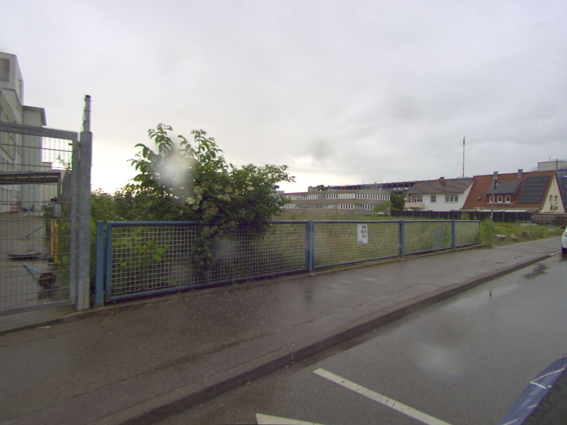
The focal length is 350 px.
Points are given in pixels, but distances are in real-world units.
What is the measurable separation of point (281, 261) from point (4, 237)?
14.7 feet

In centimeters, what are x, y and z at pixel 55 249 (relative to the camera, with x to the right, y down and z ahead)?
(-271, 43, 400)

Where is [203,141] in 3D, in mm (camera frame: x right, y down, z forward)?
(-1334, -1142, 5757)

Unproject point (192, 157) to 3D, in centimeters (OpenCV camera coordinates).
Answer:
(-147, -86, 558)

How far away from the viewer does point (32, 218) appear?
3.84m

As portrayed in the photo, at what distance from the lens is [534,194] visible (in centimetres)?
5731

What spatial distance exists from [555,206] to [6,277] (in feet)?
227

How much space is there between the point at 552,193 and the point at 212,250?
66.3 m

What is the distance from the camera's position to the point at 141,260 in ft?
15.9

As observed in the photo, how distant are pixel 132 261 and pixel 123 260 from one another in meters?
0.22

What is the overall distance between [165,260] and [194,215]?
81cm

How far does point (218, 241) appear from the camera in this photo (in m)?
5.55

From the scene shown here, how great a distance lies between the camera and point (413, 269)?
8385mm

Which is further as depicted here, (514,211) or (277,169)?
(514,211)

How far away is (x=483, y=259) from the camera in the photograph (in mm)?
10744

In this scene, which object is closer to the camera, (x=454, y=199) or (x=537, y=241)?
(x=537, y=241)

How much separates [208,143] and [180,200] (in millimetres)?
1357

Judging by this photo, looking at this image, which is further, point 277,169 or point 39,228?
point 277,169

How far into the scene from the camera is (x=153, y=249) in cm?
497

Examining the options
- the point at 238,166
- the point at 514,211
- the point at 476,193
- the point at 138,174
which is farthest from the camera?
the point at 476,193

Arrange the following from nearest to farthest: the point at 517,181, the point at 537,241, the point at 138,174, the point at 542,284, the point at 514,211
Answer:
the point at 138,174 < the point at 542,284 < the point at 537,241 < the point at 514,211 < the point at 517,181

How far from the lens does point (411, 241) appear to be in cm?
1108

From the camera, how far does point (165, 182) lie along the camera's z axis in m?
6.16
